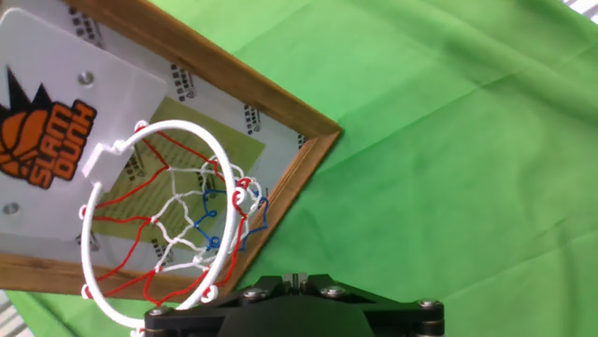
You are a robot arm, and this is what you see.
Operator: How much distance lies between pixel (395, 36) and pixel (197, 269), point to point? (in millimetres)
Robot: 342
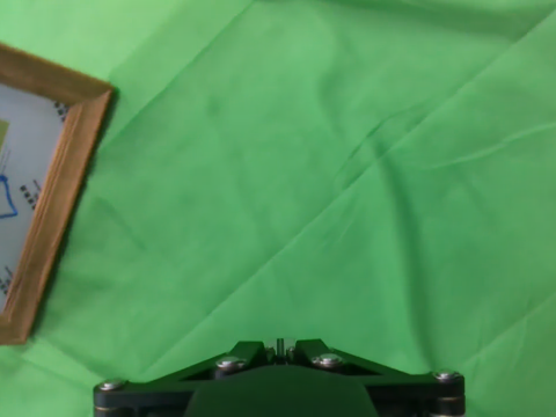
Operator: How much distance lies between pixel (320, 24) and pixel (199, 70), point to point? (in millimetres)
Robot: 114
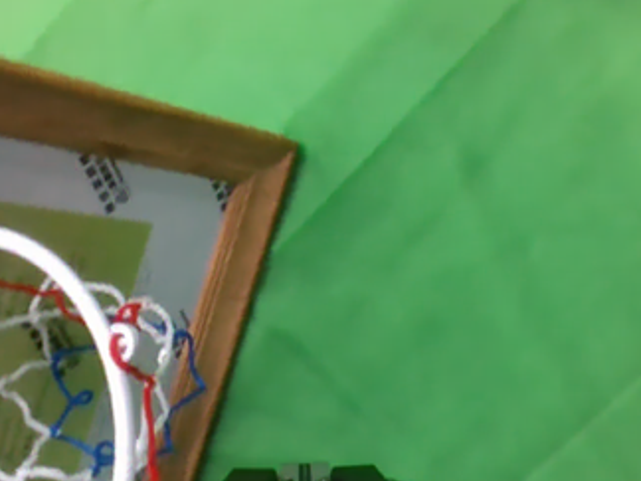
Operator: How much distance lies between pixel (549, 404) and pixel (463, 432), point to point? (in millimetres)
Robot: 46
